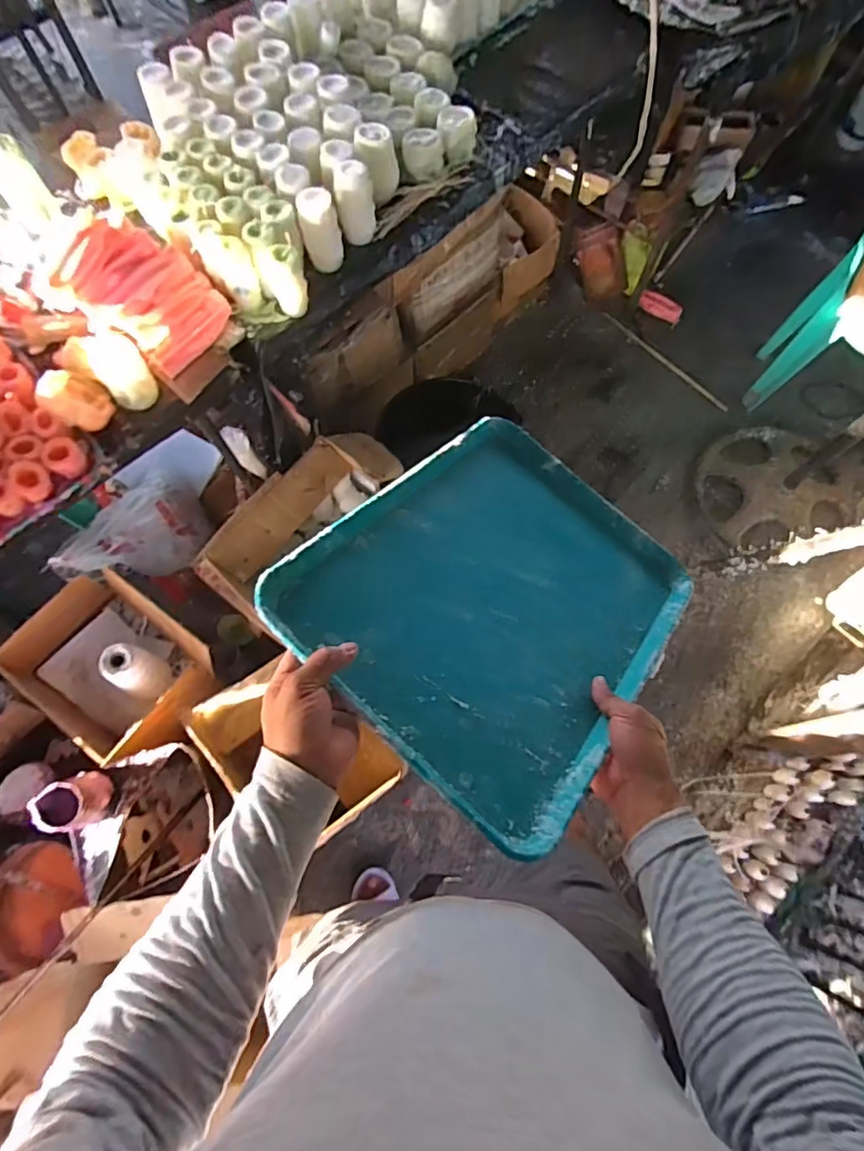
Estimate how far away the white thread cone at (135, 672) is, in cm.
119.9
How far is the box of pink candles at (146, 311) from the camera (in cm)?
90.7
